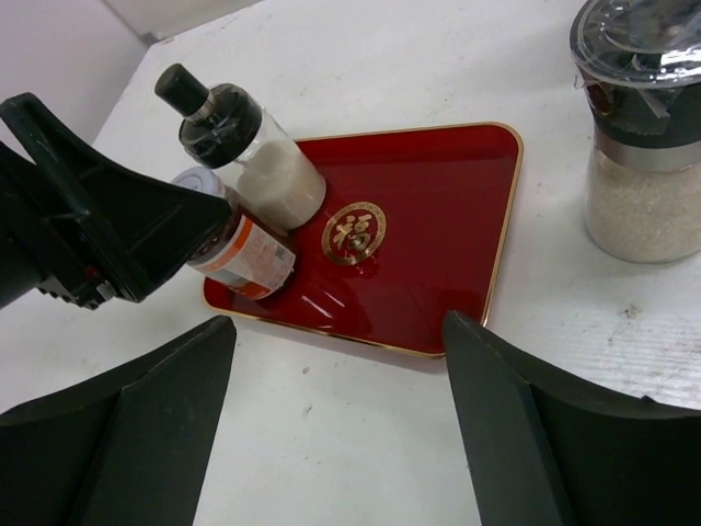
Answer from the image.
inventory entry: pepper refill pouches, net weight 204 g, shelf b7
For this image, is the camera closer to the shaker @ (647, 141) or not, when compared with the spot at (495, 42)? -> yes
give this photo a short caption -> seasoning containers on a red tray
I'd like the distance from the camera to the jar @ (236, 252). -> 28.5 centimeters
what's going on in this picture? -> a black gripper is over a white surface with a red, gold-edged tray holding two seasoning-type containers, and another clear jar stands off to the right.
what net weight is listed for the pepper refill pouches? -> 204 g
